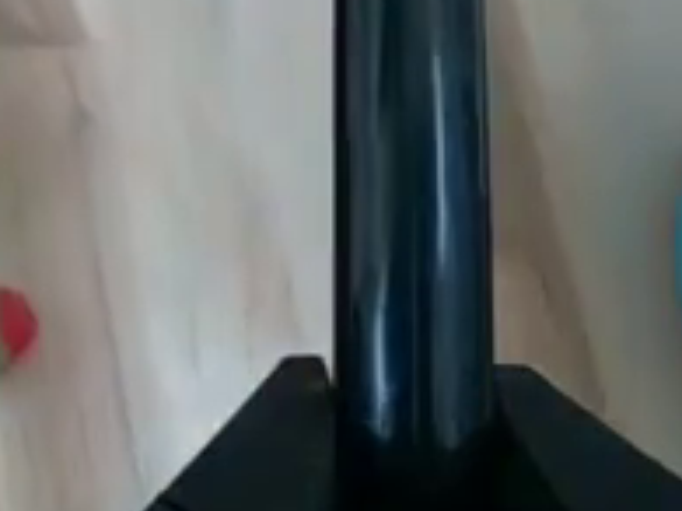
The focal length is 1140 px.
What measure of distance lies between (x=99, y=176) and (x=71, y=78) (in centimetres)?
3.2

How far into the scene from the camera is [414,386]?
0.091 meters

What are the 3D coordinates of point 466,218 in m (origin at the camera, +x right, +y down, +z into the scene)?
(0.011, -0.003, 0.097)

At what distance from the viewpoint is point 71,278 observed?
0.319m

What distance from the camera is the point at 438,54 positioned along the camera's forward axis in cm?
10.0

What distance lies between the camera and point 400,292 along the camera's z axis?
3.71 inches

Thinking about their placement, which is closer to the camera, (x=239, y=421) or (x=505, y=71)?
(x=239, y=421)

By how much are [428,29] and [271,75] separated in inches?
10.38

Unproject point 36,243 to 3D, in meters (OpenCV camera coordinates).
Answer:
(-0.086, -0.003, 0.319)

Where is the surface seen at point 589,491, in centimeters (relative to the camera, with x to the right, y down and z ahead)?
(1.7, 1.6, 7.9)

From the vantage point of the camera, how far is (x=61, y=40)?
13.42 inches

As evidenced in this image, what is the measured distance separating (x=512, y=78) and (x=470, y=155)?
0.244 m

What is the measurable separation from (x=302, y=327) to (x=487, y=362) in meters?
0.242

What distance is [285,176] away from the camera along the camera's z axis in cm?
35.0

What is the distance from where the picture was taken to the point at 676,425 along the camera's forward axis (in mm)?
312

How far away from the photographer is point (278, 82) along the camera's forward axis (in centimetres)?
35.9

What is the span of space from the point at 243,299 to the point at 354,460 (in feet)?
0.800

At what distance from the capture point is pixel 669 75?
0.348 metres

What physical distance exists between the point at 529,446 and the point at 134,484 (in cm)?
23.5

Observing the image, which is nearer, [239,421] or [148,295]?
[239,421]
